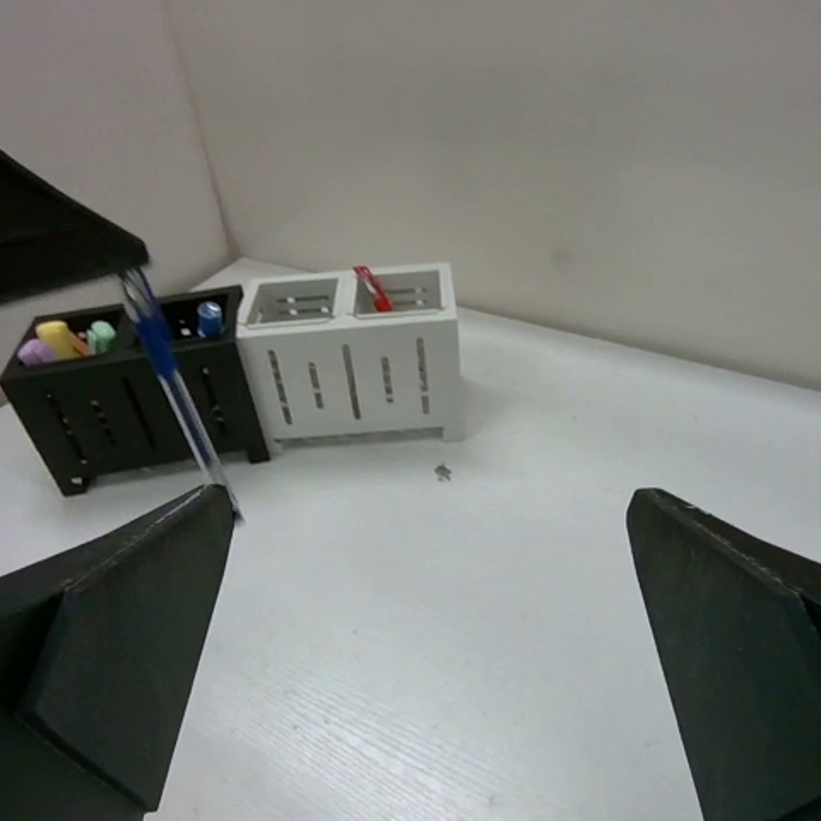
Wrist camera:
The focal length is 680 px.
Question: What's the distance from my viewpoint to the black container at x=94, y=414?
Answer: Close to 55.5cm.

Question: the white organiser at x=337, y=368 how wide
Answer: Somewhere near 17.8cm.

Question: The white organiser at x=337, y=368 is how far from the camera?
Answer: About 56.8cm.

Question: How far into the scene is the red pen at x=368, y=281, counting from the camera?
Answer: Around 60.5cm.

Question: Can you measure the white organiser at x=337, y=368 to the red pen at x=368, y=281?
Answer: 9.1cm

